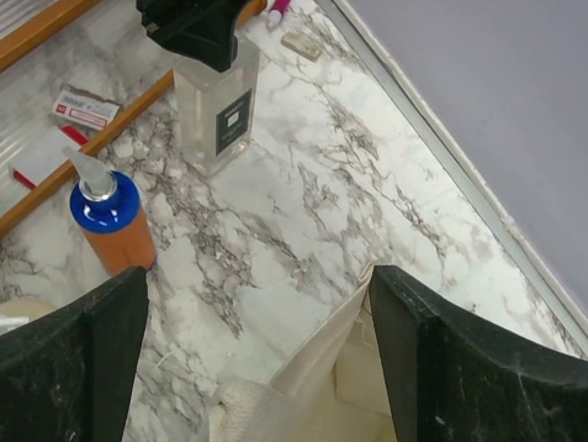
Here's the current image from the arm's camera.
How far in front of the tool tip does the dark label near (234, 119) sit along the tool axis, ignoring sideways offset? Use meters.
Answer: Approx. 0.314m
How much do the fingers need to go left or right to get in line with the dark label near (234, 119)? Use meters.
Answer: Left by 0.037m
